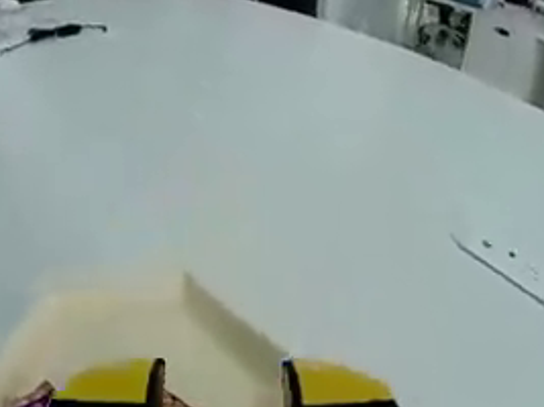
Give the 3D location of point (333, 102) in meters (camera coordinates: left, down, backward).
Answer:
(-0.105, -0.168, -0.707)

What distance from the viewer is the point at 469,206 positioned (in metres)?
0.499

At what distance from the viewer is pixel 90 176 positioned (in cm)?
47.5

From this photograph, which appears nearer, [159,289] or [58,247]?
[159,289]

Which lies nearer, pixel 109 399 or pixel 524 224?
pixel 109 399

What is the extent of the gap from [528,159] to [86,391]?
2.361 feet

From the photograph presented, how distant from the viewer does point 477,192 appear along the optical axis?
0.527 m

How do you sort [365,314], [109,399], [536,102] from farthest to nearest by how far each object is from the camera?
[536,102], [365,314], [109,399]

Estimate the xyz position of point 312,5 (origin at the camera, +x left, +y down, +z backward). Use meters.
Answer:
(-0.291, -1.291, -2.602)

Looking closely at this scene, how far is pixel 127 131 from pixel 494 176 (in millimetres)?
527

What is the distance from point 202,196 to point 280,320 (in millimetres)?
181

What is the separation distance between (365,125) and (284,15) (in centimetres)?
74.3

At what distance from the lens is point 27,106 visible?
60.6 cm

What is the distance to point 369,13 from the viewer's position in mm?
2931

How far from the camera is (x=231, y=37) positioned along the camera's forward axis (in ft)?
3.175

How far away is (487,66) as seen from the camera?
2.014m

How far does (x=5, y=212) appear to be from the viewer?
405mm

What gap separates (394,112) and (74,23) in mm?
905

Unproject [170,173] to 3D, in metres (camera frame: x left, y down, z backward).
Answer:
(0.119, -0.034, -0.494)

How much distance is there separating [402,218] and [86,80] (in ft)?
1.925

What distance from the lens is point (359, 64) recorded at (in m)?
0.893

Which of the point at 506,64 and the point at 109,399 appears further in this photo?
the point at 506,64

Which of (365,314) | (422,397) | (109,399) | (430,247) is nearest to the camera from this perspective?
(109,399)
